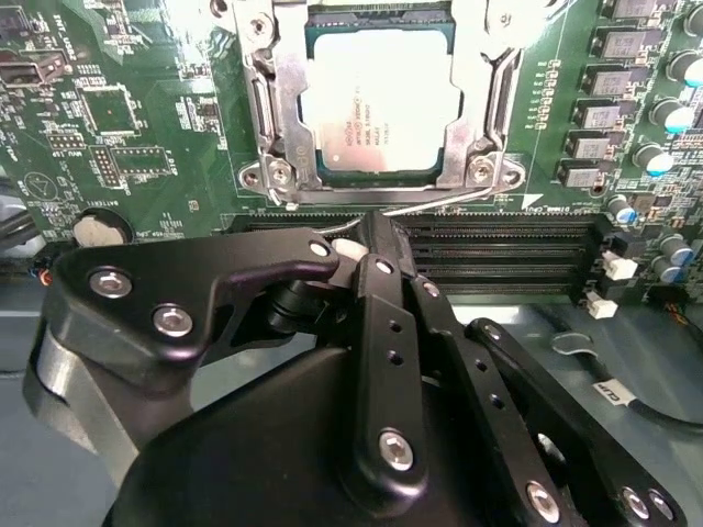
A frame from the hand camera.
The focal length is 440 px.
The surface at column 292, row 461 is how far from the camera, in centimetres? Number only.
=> 6.1
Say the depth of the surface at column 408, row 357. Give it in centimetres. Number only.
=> 8.5
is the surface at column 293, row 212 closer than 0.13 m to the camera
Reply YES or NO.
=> NO
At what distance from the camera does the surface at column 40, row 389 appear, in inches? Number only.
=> 2.9
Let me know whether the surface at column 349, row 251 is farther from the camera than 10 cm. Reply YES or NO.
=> YES
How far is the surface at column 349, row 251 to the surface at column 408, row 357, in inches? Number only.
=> 2.0
